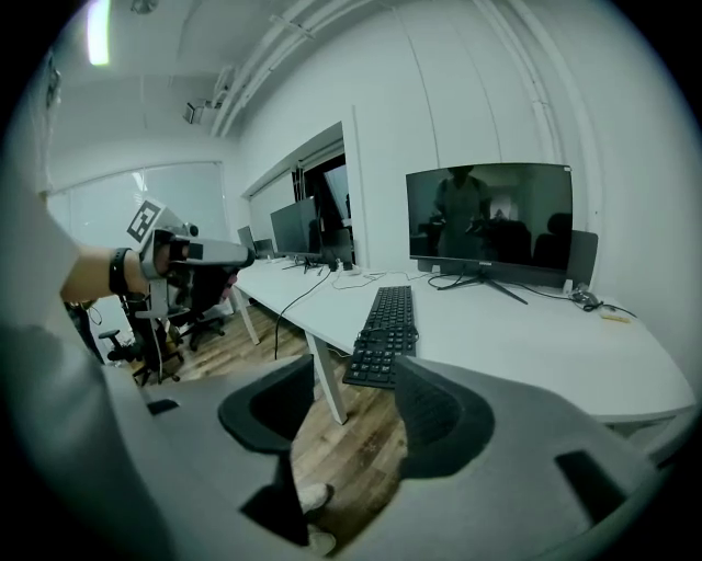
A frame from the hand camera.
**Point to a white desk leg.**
(324, 385)

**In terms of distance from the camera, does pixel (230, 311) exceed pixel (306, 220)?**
Yes

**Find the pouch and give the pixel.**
No pouch in view

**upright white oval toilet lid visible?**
No

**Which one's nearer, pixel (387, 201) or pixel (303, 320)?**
Pixel (303, 320)

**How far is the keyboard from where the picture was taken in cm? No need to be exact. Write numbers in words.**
Thirty-nine centimetres

